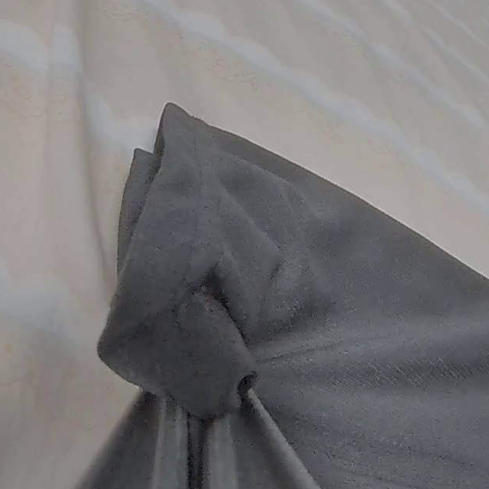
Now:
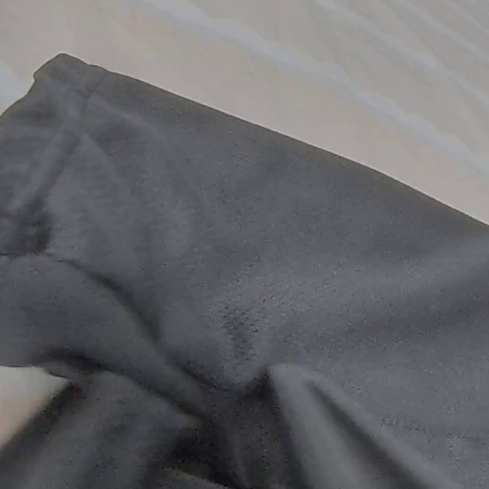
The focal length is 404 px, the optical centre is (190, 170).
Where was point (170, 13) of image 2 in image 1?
[250, 60]
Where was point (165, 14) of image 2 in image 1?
[246, 60]
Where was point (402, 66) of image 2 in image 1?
[449, 122]
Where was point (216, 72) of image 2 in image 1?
[290, 125]
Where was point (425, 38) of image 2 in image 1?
[471, 92]
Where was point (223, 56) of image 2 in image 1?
[296, 108]
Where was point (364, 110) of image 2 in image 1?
[414, 167]
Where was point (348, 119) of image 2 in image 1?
[400, 176]
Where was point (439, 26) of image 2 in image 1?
[485, 78]
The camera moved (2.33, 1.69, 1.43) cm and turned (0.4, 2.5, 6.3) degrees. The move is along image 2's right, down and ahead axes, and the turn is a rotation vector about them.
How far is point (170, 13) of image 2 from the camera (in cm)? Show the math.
Same point in image 1: (250, 60)
Lens distortion: too large to triangulate
Depth: about 17.5 cm
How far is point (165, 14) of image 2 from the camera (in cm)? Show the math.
Same point in image 1: (246, 60)
Lens distortion: too large to triangulate
Depth: about 17.4 cm
